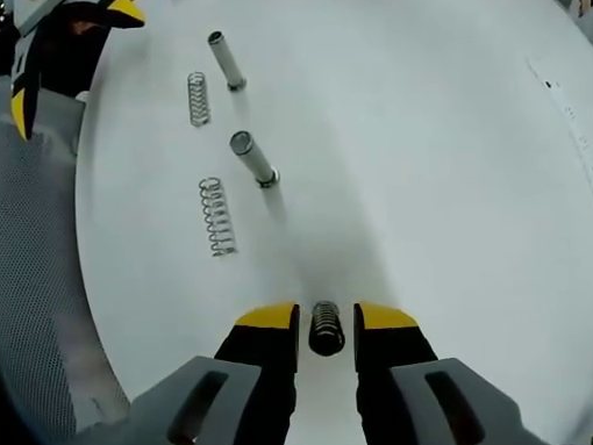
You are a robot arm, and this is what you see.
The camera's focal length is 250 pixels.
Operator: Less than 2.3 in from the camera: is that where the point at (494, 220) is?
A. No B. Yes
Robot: A. No
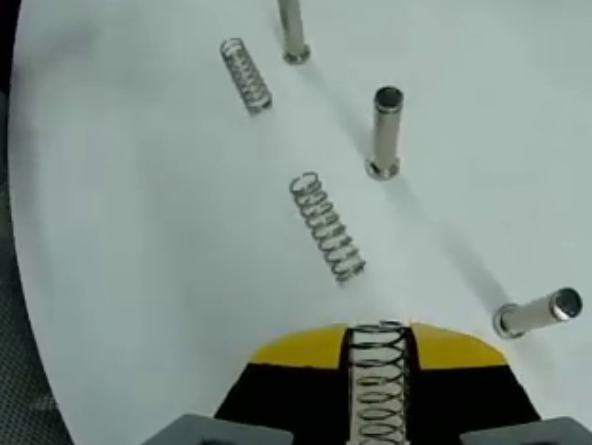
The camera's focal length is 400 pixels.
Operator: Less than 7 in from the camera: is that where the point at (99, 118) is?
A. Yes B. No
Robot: B. No
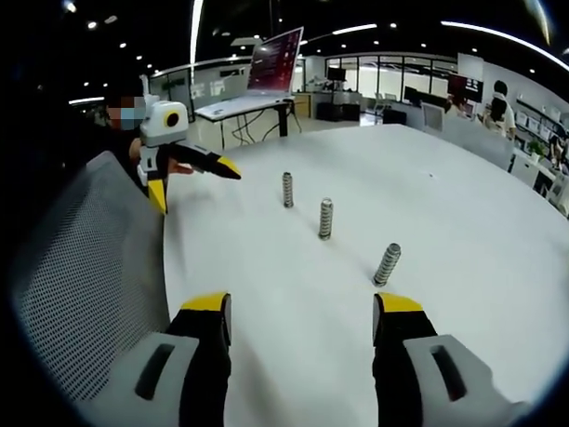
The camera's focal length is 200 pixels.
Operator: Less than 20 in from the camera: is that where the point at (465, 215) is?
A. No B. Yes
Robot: B. Yes
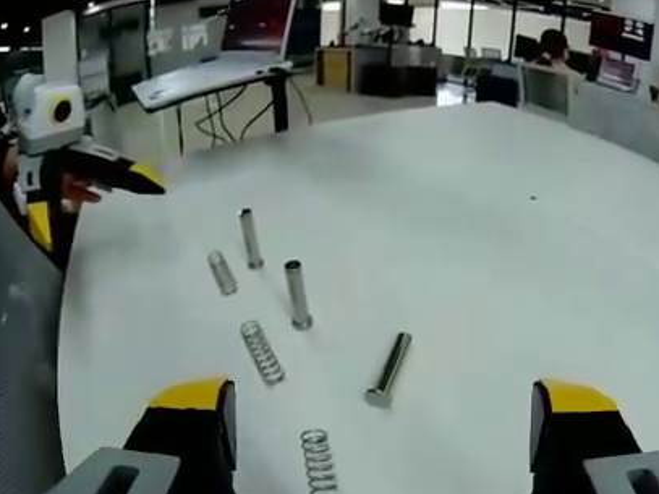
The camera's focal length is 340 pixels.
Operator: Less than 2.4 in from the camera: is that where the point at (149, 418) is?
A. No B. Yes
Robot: A. No
